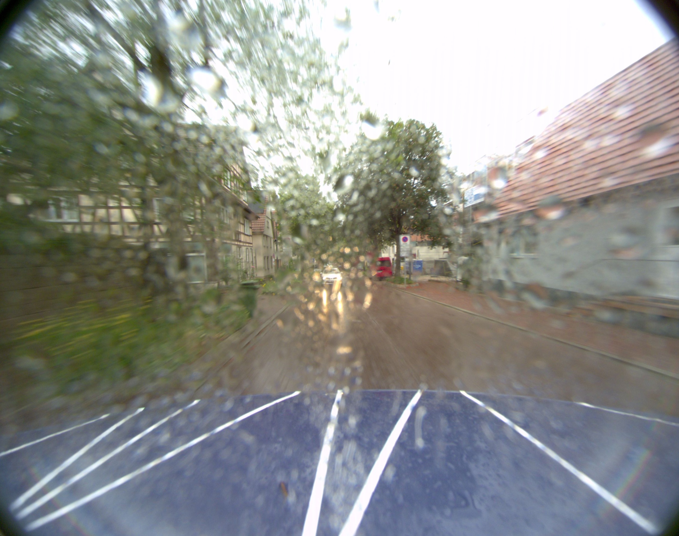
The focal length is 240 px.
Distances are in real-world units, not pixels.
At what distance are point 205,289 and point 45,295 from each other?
917 centimetres

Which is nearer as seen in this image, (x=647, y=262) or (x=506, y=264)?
(x=647, y=262)

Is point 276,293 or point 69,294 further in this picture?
point 276,293

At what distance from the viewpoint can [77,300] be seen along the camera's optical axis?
16.7 ft

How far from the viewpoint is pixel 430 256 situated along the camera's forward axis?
36937mm

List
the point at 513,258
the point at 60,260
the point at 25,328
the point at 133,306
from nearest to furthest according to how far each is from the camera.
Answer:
the point at 25,328 < the point at 60,260 < the point at 133,306 < the point at 513,258

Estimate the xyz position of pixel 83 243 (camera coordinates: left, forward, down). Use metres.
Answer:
(6.09, 5.64, -0.65)

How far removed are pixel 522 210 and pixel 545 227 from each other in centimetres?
119

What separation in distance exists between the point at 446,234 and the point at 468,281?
5.09 m

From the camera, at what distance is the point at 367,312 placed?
8411 mm

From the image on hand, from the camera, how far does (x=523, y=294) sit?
8401 mm

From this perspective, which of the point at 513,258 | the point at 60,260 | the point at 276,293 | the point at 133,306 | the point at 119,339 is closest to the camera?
the point at 119,339

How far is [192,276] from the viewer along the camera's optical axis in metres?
12.8

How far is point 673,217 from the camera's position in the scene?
4.72 meters

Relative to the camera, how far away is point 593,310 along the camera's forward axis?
5.35 m

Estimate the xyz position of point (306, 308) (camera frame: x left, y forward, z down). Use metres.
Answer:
(1.40, 9.73, 1.55)

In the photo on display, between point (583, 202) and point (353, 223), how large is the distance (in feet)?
46.3

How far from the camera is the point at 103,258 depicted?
5.68 meters

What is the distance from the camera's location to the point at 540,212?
7279mm

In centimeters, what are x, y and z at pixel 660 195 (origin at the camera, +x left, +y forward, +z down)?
(-635, 473, -149)

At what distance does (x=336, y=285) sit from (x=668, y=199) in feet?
52.6

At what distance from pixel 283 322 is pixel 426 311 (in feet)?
16.3

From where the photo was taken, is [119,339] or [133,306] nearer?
[119,339]
